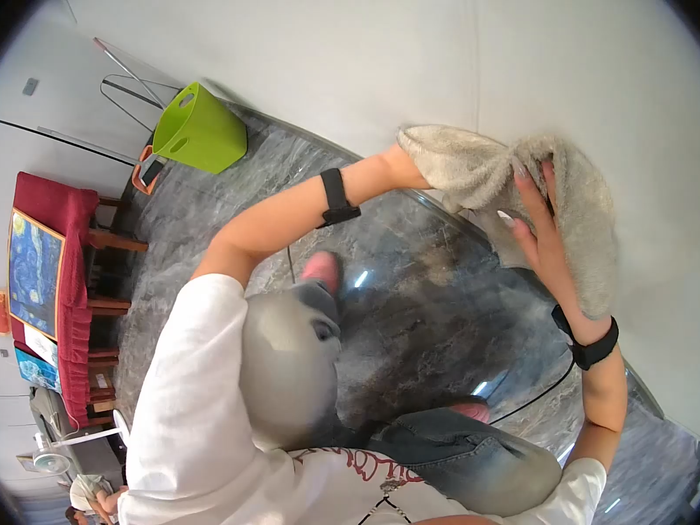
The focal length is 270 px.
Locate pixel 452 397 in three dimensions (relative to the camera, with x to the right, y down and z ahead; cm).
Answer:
(23.7, 31.0, 53.5)

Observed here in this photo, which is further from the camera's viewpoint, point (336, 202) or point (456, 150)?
point (336, 202)

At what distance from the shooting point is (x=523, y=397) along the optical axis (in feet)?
1.549

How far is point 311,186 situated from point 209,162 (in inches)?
27.83

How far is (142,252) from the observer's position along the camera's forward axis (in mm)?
1123

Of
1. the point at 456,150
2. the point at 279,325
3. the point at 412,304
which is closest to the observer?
the point at 279,325

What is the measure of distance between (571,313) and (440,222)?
429 millimetres

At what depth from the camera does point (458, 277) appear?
1.864ft

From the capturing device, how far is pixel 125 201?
1.257m

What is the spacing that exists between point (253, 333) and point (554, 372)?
0.634m

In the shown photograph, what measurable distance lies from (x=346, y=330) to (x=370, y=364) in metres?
0.106

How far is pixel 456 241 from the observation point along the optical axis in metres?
0.583

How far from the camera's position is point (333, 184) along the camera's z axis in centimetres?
30.9

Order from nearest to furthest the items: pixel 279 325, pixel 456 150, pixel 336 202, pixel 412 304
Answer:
pixel 279 325 → pixel 456 150 → pixel 336 202 → pixel 412 304

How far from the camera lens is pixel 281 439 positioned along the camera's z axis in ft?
0.717

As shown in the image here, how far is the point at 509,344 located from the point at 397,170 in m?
0.459

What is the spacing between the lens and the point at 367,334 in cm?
63.4

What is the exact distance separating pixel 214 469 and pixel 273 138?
3.013ft

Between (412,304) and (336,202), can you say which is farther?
(412,304)

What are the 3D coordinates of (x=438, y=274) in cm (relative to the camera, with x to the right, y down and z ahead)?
(20.0, 2.7, 58.7)

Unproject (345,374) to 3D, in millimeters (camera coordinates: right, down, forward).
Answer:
(-13, 281, 638)

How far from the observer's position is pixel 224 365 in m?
0.160
